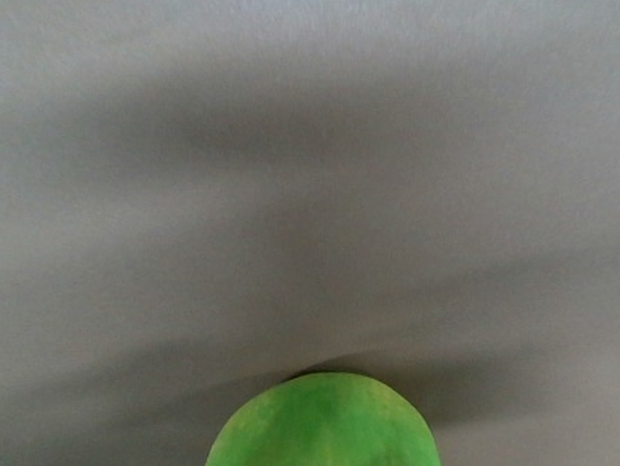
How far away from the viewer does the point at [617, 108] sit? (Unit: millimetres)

166

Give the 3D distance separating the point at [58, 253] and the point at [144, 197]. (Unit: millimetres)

36

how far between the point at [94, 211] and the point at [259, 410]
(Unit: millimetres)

82

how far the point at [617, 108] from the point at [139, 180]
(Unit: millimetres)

144

